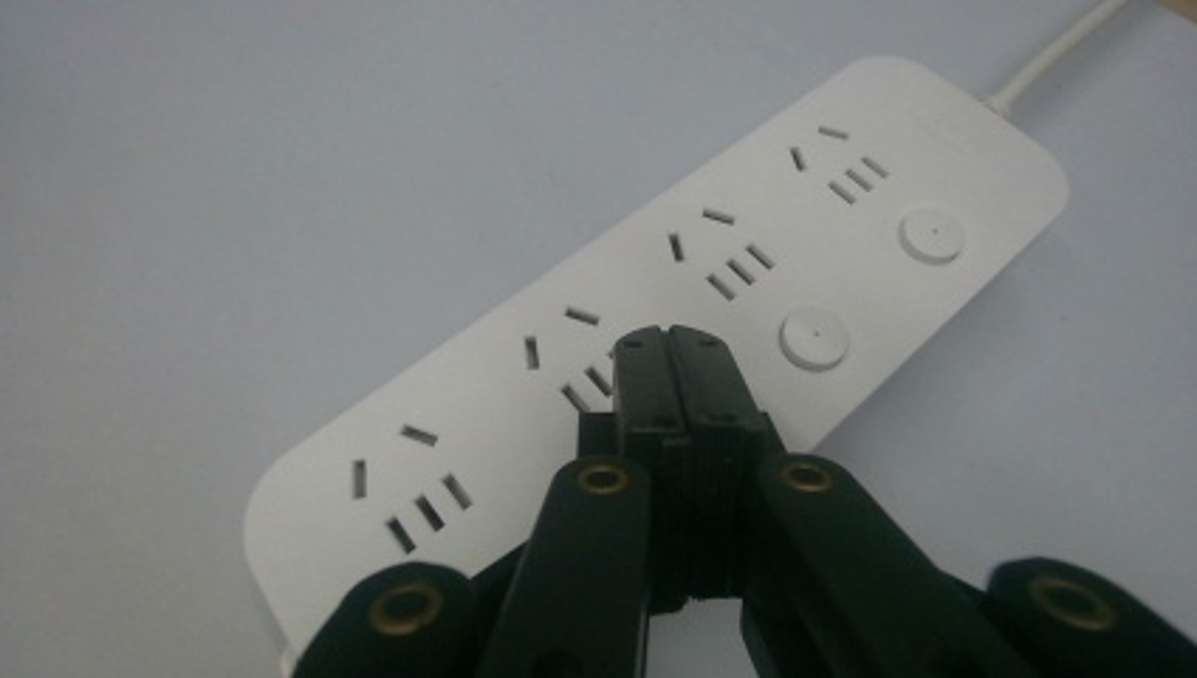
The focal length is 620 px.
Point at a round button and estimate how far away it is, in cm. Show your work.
Location: (811, 329)
Opposite edges: (780, 340), (848, 340)
Span in the image = 848 − 780 = 68 px
Real span ≈ 1.5 cm
Distance from the camera = focal length × real span ÷ span in the image = 620 × 1.5 ÷ 68 = 13.7 cm
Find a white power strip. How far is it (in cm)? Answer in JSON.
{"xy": [820, 247], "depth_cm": 14.3}
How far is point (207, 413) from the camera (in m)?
0.16
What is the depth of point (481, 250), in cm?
17.9
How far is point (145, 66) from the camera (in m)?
0.21
